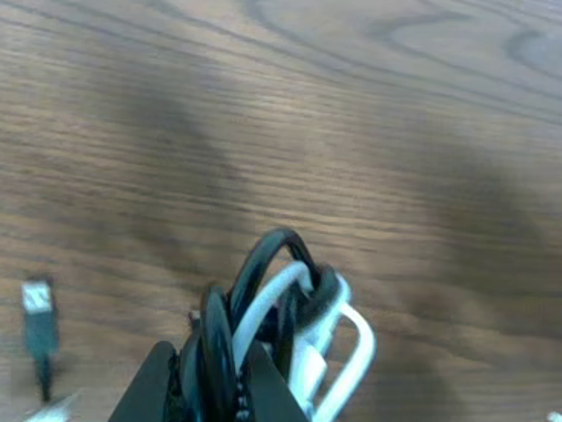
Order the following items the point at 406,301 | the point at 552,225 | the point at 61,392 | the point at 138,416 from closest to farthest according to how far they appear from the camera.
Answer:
1. the point at 138,416
2. the point at 61,392
3. the point at 406,301
4. the point at 552,225

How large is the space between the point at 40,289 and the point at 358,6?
1.032 ft

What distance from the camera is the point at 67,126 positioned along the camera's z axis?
0.269 meters

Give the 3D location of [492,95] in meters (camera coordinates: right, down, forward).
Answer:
(0.168, -0.093, 0.423)

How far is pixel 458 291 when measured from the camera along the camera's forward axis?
0.343 metres

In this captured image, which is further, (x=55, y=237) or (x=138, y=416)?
(x=55, y=237)

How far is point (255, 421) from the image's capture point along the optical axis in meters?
0.067

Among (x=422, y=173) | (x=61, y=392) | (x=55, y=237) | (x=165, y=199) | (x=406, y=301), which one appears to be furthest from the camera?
(x=422, y=173)

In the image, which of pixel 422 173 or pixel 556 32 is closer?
pixel 422 173

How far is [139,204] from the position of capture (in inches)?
10.70

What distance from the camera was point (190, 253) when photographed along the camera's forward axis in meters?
0.275

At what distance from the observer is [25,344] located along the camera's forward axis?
0.226 m

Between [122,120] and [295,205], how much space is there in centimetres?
11.8

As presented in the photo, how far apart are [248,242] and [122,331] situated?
8.7 cm

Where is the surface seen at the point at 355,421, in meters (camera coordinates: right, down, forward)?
(0.039, 0.115, 0.284)

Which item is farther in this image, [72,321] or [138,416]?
[72,321]

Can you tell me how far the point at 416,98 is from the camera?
38.8 cm

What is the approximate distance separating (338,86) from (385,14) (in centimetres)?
9.3

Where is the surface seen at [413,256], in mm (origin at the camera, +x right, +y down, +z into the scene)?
(84, 29, 337)

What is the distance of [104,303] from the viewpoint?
247mm

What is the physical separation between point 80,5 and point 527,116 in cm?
35.6

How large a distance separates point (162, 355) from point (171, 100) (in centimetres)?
24.3

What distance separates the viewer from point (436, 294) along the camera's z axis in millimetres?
334
